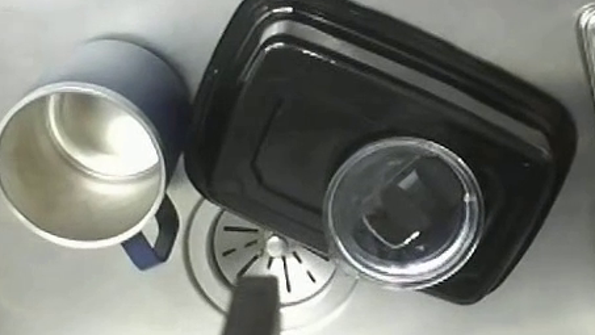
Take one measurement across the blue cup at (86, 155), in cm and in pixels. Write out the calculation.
Real span ≈ 11.6 cm
Endpoints: (70, 245), (107, 40)
Span in the image = √((107 - 70)² + (245 - 40)²) = 208 px
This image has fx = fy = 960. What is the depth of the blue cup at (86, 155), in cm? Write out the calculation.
Depth = focal length × real span / span in the image = 960 × 11.6 / 208 = 53.5 cm
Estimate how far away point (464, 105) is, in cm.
52.2
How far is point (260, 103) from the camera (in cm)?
53.0
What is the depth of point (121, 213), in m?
0.530
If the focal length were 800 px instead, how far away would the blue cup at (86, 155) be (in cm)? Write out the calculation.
Depth = focal length × real span / span in the image = 800 × 11.6 / 208 = 44.6 cm
